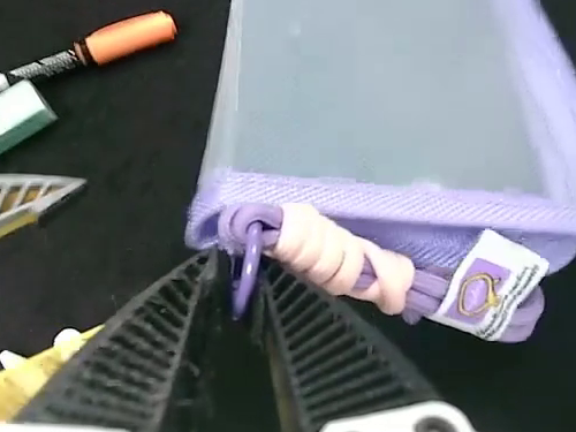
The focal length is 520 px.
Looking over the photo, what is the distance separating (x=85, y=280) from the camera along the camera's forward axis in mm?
236

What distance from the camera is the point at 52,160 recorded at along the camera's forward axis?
245 mm

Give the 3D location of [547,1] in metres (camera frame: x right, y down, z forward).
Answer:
(0.132, -0.109, 0.266)

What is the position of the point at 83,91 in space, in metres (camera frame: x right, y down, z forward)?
(-0.099, -0.060, 0.250)

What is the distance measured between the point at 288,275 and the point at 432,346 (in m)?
0.14

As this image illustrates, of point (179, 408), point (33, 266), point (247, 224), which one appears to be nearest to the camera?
point (179, 408)

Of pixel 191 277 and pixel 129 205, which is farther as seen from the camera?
pixel 129 205

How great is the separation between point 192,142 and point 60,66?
0.07m

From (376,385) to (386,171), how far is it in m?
0.16

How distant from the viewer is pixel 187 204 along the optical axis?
0.24m

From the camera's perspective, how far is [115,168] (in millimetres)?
245

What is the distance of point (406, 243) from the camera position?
161 millimetres

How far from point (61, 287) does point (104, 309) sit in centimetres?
2.2

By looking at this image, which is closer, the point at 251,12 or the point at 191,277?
the point at 191,277

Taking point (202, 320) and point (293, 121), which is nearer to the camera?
point (202, 320)

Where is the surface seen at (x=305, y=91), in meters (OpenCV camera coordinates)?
(0.009, -0.060, 0.249)

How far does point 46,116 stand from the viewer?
24.2 centimetres

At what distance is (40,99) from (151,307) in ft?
0.58

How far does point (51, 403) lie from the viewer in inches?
3.11

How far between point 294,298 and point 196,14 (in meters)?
0.19

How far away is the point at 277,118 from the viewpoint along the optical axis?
9.57 inches

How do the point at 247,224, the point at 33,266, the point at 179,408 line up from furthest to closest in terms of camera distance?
1. the point at 33,266
2. the point at 247,224
3. the point at 179,408

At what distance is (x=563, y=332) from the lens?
242 millimetres
